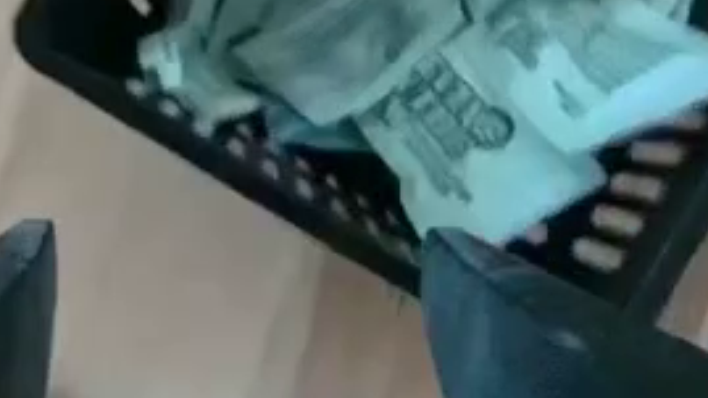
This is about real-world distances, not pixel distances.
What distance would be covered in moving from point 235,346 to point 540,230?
70 mm

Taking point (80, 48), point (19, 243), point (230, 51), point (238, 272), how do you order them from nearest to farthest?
point (19, 243) → point (80, 48) → point (230, 51) → point (238, 272)

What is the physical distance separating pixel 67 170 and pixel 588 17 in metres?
0.111

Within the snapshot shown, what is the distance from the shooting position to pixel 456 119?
0.566ft

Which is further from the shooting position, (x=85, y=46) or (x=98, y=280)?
(x=98, y=280)

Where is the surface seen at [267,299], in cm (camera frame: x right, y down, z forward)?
(-2.0, 2.2, 19.3)

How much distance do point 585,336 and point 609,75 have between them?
0.283 feet

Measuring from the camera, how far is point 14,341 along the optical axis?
3.38 inches

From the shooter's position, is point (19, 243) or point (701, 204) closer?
point (19, 243)

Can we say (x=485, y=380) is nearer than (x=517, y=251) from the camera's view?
Yes

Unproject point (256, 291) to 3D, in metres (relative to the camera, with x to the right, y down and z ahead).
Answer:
(-0.022, 0.020, 0.193)

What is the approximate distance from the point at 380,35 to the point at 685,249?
6.6 cm

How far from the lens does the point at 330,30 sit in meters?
0.173

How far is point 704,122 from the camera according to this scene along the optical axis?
154mm

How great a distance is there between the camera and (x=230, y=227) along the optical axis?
19.1cm

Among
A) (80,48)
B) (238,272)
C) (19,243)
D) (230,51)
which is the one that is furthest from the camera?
(238,272)

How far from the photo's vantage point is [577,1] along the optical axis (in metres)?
0.170

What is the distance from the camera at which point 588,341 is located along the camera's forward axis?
0.275 feet

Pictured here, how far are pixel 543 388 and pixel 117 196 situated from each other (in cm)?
12.0

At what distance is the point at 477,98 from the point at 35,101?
3.74 inches

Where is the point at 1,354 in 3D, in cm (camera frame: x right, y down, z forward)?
(-3.5, 1.6, 8.2)

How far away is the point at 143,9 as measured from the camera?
6.07 inches

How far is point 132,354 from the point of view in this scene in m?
0.189
